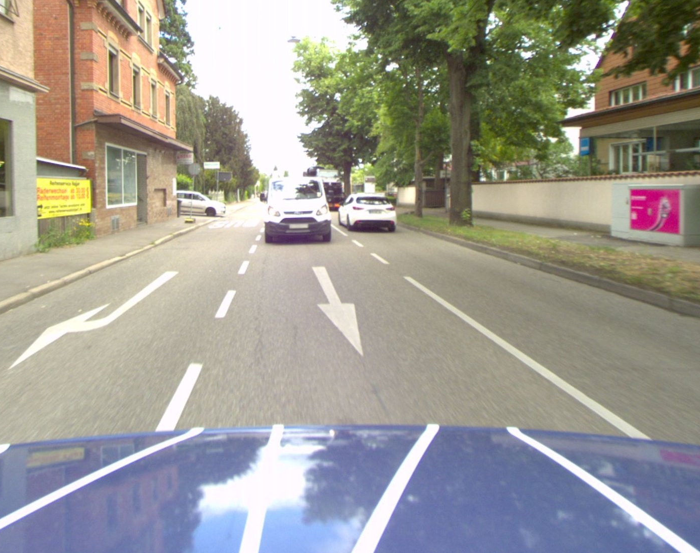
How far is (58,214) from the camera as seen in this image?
35.8 ft

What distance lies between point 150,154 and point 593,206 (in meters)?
16.7

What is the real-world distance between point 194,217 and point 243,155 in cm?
2954

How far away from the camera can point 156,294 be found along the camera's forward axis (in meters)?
7.41

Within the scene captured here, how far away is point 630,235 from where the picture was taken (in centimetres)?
1419

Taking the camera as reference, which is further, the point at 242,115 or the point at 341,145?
the point at 242,115

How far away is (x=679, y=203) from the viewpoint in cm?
1233

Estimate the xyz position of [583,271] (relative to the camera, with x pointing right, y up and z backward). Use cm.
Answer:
(410, 17, -922)

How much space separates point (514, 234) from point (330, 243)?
20.0ft

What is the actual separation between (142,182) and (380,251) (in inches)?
451

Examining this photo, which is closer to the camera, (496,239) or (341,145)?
(496,239)

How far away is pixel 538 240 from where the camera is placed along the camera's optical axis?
14.2m

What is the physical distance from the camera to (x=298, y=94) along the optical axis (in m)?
44.8

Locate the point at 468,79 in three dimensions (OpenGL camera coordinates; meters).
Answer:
(3.97, 6.78, -15.67)

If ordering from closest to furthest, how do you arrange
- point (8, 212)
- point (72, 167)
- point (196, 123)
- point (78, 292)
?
point (78, 292) < point (8, 212) < point (72, 167) < point (196, 123)

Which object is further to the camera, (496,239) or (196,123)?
(196,123)

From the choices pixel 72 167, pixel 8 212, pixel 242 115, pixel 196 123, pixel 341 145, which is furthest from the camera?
pixel 242 115

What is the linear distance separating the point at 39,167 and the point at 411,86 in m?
17.5

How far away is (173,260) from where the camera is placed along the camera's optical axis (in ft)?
35.8

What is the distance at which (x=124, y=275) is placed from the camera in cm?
902

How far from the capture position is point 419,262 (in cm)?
1106

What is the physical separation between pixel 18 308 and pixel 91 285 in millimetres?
1972

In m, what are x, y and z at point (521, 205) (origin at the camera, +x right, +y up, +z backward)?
(7.07, 3.13, -20.70)
